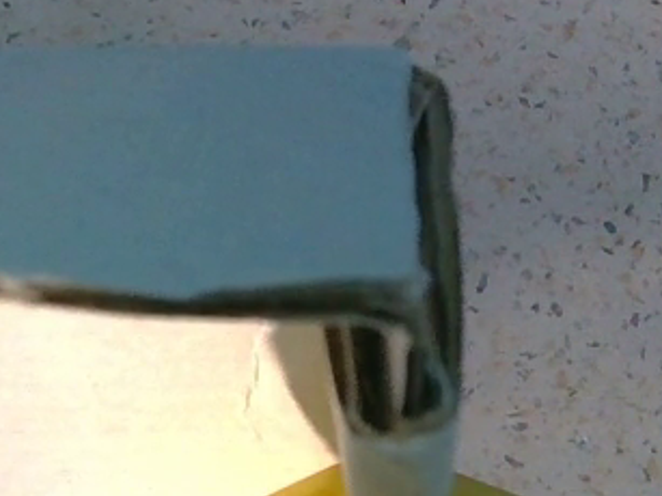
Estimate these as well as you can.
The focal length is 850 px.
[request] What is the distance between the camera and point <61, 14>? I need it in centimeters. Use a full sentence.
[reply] The distance between the lens and point <61, 14> is 19 centimeters.
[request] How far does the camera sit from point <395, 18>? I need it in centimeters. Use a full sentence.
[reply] The distance from the camera to point <395, 18> comes out to 20 centimeters.
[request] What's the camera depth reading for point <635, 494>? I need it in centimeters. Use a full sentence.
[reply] Seen from the camera, point <635, 494> lies at a depth of 18 centimeters.
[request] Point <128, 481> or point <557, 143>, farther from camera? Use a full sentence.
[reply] Between point <557, 143> and point <128, 481>, the one that lies farther from the camera is point <557, 143>.
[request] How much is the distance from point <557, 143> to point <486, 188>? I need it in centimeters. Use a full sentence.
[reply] The straight-line distance between point <557, 143> and point <486, 188> is 2 centimeters.
